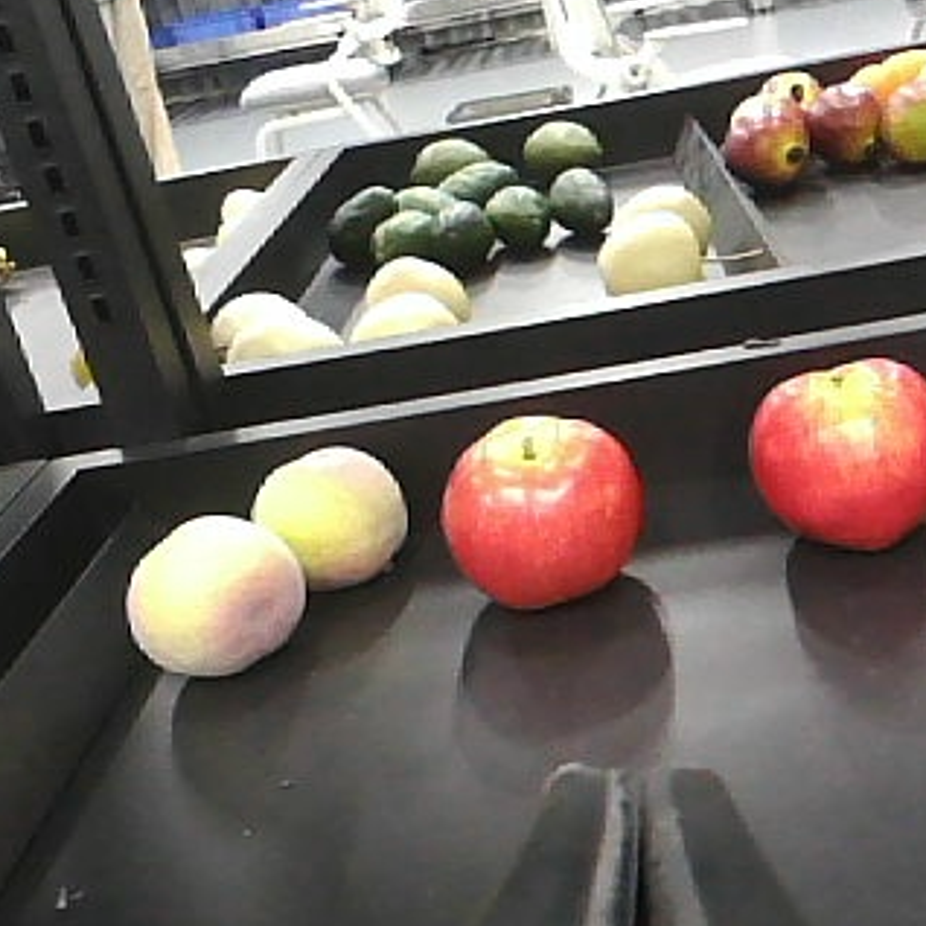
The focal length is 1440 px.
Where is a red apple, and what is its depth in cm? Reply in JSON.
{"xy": [543, 499], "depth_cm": 67.6}
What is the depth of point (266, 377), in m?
0.904
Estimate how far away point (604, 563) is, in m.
0.698
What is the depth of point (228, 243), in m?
1.257
